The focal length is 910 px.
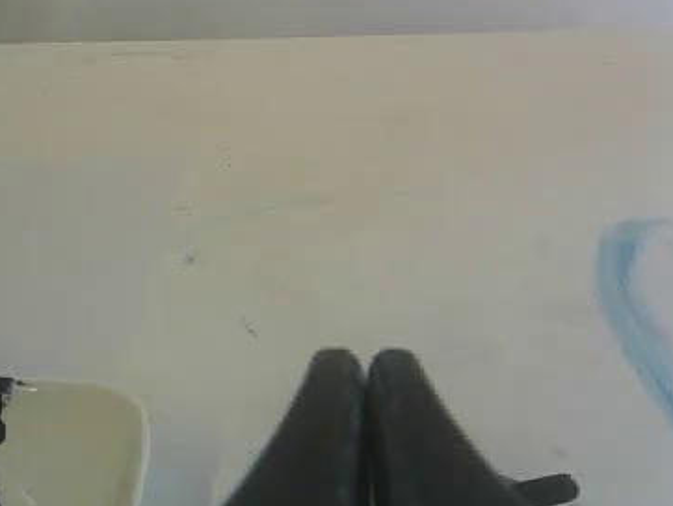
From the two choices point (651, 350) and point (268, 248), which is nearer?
point (651, 350)

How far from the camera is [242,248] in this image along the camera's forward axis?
47.7 centimetres

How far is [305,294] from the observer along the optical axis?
442 mm

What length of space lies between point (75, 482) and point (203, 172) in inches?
9.61

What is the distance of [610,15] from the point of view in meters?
0.758

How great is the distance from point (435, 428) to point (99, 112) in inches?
22.32

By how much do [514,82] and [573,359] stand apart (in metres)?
0.293

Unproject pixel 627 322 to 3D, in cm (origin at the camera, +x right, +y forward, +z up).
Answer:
(13.1, 41.7, -3.1)

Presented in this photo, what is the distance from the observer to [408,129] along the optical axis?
58.3 centimetres

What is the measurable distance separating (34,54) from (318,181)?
31.4 cm

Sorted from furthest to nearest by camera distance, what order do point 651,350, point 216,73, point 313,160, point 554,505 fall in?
point 216,73 → point 313,160 → point 651,350 → point 554,505

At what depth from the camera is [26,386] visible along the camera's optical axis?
0.367 metres

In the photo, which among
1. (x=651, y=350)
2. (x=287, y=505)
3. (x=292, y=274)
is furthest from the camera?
(x=292, y=274)

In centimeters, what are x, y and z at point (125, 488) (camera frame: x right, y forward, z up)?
(-7.4, 33.1, -8.2)

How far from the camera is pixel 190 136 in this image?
58.7cm

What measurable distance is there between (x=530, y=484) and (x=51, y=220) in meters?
0.300

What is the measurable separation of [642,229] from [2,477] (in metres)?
0.325

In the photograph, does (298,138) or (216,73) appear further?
(216,73)

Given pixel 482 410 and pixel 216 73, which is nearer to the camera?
pixel 482 410

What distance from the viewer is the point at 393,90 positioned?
2.087 feet

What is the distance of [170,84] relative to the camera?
2.169 ft

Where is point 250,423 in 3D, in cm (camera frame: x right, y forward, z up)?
(-3.4, 37.3, -6.7)

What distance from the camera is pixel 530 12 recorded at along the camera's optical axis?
2.500 feet
